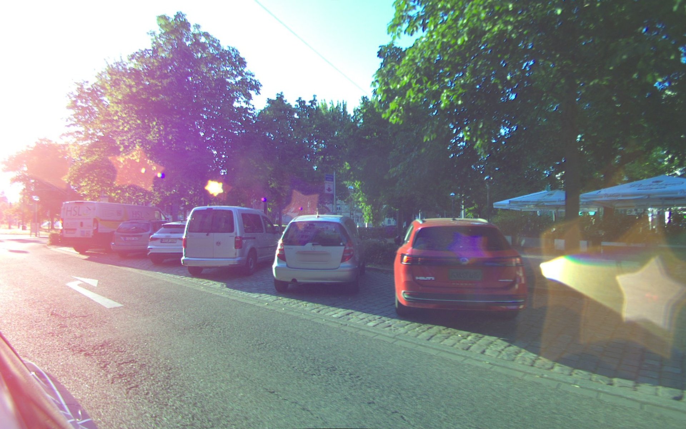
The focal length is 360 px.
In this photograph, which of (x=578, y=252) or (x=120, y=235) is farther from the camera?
(x=120, y=235)

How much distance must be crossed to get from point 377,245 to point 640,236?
370 inches

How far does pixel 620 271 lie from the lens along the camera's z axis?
9.39 m

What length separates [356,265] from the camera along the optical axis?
6.95 m

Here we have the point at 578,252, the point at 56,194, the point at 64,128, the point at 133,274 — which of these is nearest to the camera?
the point at 578,252

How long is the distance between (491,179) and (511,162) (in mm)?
1446

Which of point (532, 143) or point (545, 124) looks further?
point (532, 143)

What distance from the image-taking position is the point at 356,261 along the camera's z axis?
6930 millimetres

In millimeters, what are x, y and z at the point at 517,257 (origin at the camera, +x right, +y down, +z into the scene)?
(2270, 543, 4500)

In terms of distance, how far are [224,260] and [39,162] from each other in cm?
6746

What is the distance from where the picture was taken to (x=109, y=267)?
12.1m

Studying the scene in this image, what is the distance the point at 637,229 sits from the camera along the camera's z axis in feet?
40.7

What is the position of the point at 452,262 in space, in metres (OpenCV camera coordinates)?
(1.45, 0.60, 4.51)

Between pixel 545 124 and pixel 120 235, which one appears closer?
pixel 545 124

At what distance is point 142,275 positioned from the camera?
10245 millimetres

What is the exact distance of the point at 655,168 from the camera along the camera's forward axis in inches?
872

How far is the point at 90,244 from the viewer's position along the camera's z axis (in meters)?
15.4

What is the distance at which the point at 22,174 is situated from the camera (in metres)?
63.3

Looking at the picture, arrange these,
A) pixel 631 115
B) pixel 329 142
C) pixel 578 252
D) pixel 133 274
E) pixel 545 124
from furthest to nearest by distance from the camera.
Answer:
pixel 329 142
pixel 133 274
pixel 545 124
pixel 631 115
pixel 578 252

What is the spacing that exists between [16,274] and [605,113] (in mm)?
16974

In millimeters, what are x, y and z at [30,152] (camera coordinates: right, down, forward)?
(-56211, -10846, 65130)

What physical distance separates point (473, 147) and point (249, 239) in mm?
6073

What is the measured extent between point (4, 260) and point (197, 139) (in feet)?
30.3
